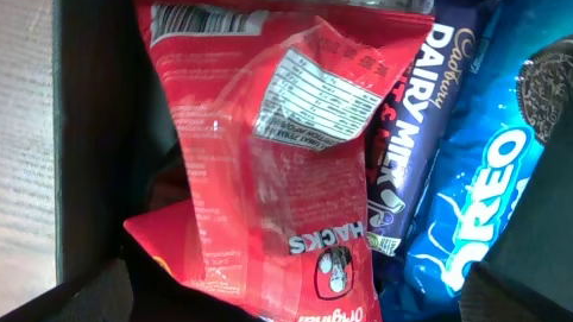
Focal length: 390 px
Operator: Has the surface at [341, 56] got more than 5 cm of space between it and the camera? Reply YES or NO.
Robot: YES
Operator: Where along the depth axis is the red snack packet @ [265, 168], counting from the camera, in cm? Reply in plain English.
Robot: From where the picture was taken, the red snack packet @ [265, 168] is about 12.4 cm away.
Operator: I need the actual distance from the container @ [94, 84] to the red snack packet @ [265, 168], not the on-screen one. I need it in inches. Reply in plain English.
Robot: A string stretched from the container @ [94, 84] to the red snack packet @ [265, 168] would measure 2.6 in.
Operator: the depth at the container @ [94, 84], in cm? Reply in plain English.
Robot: Seen from the camera, the container @ [94, 84] lies at a depth of 13.1 cm.
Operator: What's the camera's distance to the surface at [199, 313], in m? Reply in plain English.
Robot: The surface at [199, 313] is at a depth of 0.186 m.
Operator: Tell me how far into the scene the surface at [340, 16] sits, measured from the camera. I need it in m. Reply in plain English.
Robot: Along the camera's viewing axis, the surface at [340, 16] is 0.129 m out.
